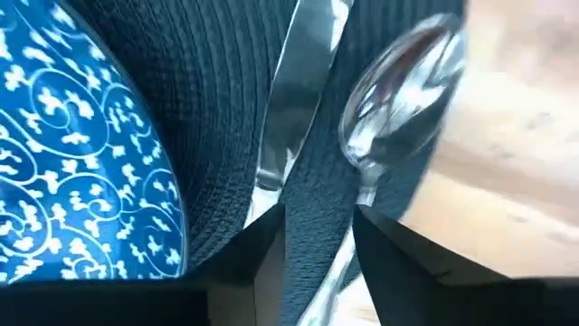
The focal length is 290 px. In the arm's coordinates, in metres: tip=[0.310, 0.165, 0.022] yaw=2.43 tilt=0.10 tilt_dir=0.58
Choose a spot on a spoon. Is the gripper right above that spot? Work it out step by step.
Spoon: at (403, 91)
Spot straight below the gripper: (317, 187)
Error right in the picture ≈ 0.030 m
Error up in the picture ≈ 0.042 m
Picture right, in the arm's axes = (cos(yaw), sin(yaw)) = (cos(2.43), sin(2.43)) = (-0.757, 0.653)
Picture up, in the arm's axes = (-sin(yaw), cos(yaw)) = (-0.653, -0.757)
Move = error right × picture right + error up × picture up = 0.030 × (-0.757, 0.653) + 0.042 × (-0.653, -0.757) = (-0.050, -0.012) m
New position = tip + move = (0.310, 0.165) + (-0.050, -0.012) = (0.260, 0.153) m
Distance to move = √((-0.050)² + (-0.012)²) = 0.051 m
Lined up (within 0.02 m)? 0.051 ≥ 0.02, so no
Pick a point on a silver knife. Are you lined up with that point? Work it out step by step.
Silver knife: at (320, 14)
Spot straight below the gripper: (317, 187)
Error right in the picture ≈ -0.001 m
Error up in the picture ≈ 0.067 m
Picture right, in the arm's axes = (cos(yaw), sin(yaw)) = (cos(2.43), sin(2.43)) = (-0.757, 0.653)
Picture up, in the arm's axes = (-sin(yaw), cos(yaw)) = (-0.653, -0.757)
Move = error right × picture right + error up × picture up = -0.001 × (-0.757, 0.653) + 0.067 × (-0.653, -0.757) = (-0.043, -0.051) m
New position = tip + move = (0.310, 0.165) + (-0.043, -0.051) = (0.267, 0.114) m
Distance to move = √((-0.043)² + (-0.051)²) = 0.067 m
Lined up (within 0.02 m)? 0.067 ≥ 0.02, so no
